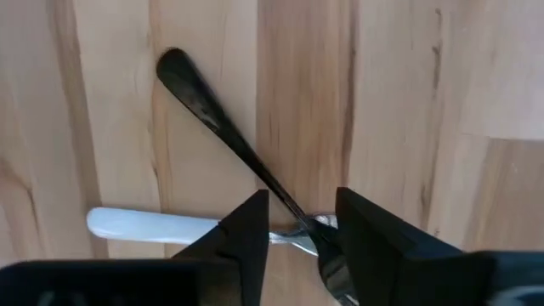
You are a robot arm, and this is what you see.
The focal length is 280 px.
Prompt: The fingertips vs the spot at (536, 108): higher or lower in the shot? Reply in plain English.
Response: In the shot, the fingertips appear lower than the spot at (536, 108).

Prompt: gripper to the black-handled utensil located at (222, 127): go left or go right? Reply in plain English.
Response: The black-handled utensil located at (222, 127)? left.

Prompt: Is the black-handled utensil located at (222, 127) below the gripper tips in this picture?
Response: No.

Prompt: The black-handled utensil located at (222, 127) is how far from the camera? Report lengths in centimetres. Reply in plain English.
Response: Roughly 12.6cm.

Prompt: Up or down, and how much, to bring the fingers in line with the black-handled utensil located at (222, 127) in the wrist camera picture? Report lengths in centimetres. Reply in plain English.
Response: Around 2.2cm up, I think.

